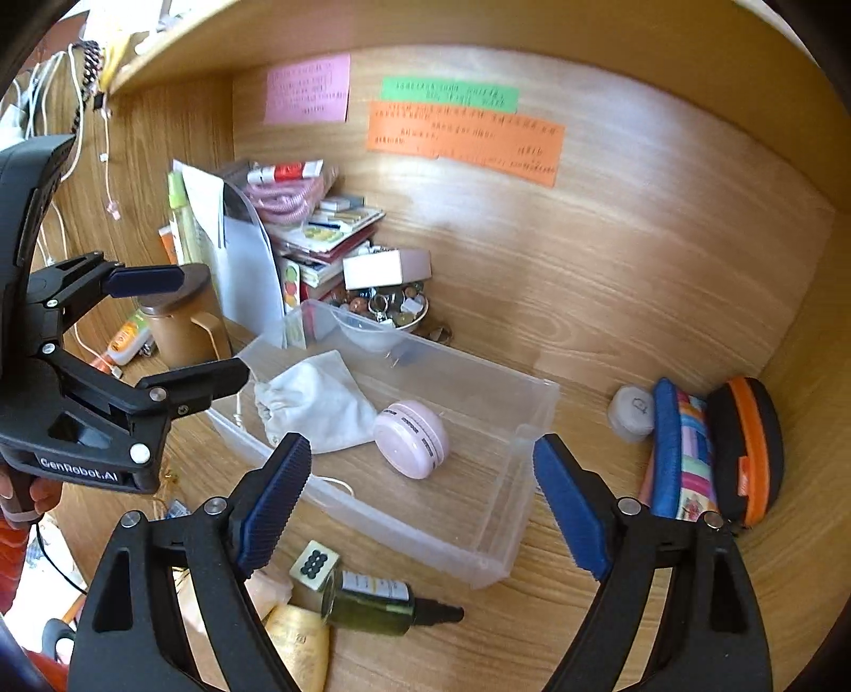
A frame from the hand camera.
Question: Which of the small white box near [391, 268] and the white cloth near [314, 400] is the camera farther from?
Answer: the small white box

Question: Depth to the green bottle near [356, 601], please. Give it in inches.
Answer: approximately 5.9 inches

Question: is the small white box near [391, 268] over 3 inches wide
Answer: nope

